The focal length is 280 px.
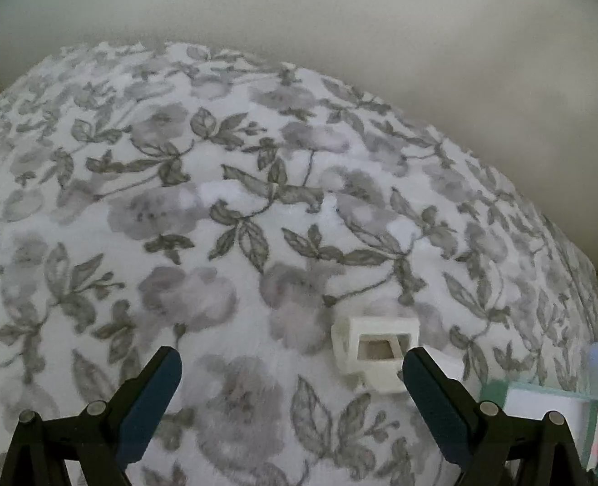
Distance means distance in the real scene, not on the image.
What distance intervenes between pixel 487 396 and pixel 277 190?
243mm

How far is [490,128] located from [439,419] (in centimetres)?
42.1

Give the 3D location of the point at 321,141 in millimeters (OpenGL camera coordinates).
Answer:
(22, 100, -260)

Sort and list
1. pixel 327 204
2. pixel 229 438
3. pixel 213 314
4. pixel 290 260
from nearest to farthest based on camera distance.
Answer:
pixel 229 438
pixel 213 314
pixel 290 260
pixel 327 204

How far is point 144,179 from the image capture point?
20.3cm

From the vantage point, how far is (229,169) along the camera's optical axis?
222 millimetres

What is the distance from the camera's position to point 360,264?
0.204m

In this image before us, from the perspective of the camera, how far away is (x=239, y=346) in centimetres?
16.1

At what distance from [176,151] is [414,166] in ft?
0.777

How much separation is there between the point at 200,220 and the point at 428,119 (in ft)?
1.179

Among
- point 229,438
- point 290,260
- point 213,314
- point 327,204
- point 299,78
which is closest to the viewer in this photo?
point 229,438

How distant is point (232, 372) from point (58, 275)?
15.1cm

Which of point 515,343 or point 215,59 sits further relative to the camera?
point 215,59

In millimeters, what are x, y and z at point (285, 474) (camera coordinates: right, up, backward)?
(-7, -140, -127)

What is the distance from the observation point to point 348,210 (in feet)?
0.717

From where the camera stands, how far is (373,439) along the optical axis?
0.147 metres

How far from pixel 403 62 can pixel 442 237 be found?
0.848 feet

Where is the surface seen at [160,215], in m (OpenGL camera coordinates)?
(-0.101, 0.022, -0.188)

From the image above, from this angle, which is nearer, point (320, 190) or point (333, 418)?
point (333, 418)

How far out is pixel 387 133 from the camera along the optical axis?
0.291m

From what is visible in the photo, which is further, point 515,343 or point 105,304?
point 515,343

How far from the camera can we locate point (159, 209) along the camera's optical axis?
0.186 metres

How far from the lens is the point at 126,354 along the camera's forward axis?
14.1 cm
